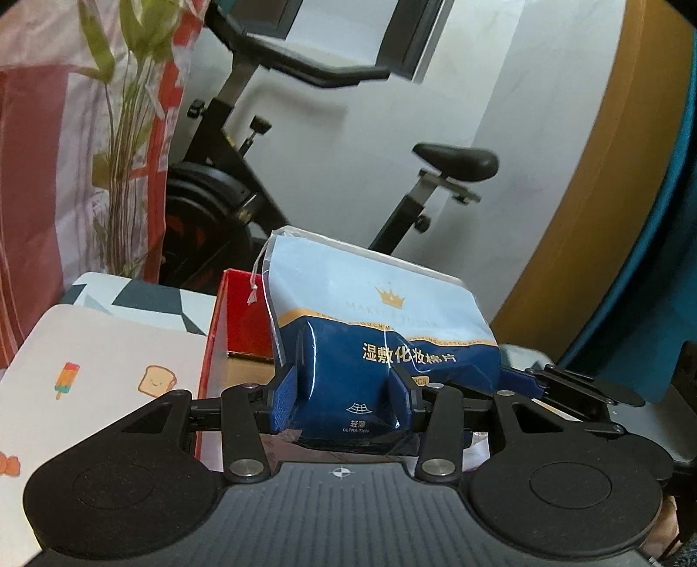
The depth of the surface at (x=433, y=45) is 861mm.
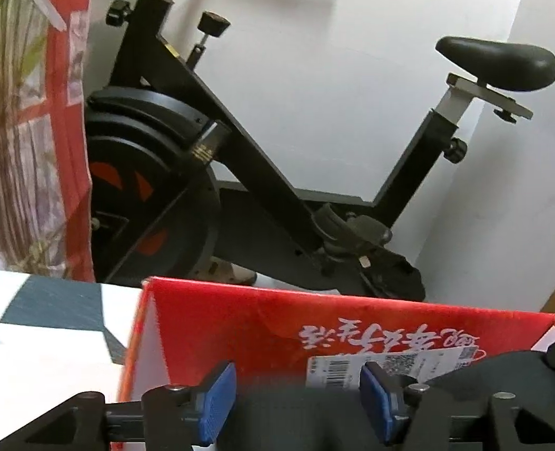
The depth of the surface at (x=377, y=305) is 228mm.
